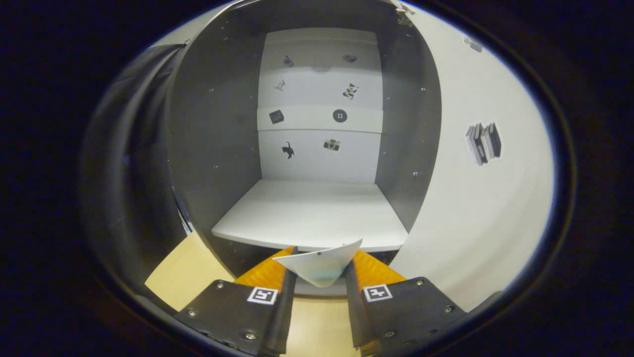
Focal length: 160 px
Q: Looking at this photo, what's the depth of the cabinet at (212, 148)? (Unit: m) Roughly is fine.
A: I'd estimate 0.24 meters.
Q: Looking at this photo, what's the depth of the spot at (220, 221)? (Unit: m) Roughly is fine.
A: I'd estimate 0.27 meters.
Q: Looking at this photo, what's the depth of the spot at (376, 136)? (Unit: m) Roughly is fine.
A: I'd estimate 0.43 meters.
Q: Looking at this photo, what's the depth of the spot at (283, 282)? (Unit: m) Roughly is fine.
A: I'd estimate 0.08 meters.
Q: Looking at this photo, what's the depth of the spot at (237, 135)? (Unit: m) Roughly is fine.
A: I'd estimate 0.33 meters.
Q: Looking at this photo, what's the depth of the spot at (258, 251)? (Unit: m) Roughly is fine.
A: I'd estimate 0.43 meters.
